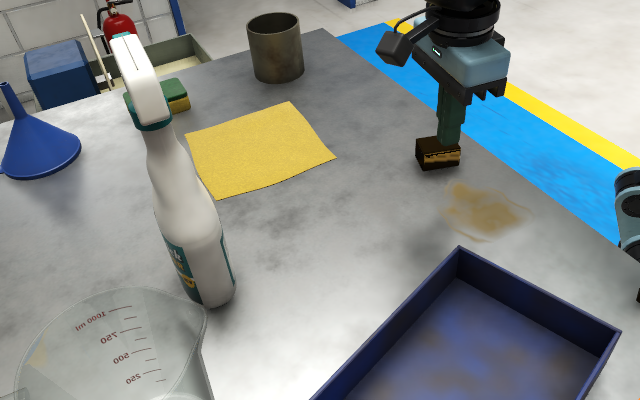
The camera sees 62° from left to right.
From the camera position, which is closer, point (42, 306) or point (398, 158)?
point (42, 306)

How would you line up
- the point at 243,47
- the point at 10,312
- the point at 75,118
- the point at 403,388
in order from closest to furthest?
1. the point at 403,388
2. the point at 10,312
3. the point at 75,118
4. the point at 243,47

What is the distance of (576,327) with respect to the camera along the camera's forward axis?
478 mm

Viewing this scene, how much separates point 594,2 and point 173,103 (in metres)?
3.003

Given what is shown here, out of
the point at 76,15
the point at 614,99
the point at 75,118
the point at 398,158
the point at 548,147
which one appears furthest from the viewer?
the point at 76,15

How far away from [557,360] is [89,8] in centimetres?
273.4

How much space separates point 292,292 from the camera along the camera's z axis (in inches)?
22.45

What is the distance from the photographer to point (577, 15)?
9.609 feet

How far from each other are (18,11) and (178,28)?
748 millimetres

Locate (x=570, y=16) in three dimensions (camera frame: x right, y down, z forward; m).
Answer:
(1.387, -1.016, 2.927)

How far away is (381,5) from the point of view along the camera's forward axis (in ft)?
10.695

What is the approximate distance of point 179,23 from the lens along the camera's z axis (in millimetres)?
2828

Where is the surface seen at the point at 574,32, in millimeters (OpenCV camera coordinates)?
(1340, -882, 2782)

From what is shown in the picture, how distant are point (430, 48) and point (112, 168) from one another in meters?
0.485

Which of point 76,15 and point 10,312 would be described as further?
point 76,15

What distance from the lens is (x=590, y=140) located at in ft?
6.855

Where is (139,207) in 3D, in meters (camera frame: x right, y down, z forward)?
(-0.238, 0.010, 0.697)

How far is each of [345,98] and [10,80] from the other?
2399 millimetres

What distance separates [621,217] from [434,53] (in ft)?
2.990

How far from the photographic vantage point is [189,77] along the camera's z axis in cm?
95.8

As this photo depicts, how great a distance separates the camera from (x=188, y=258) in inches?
19.85

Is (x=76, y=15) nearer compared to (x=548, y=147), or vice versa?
(x=548, y=147)

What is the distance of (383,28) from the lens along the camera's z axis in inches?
118.58
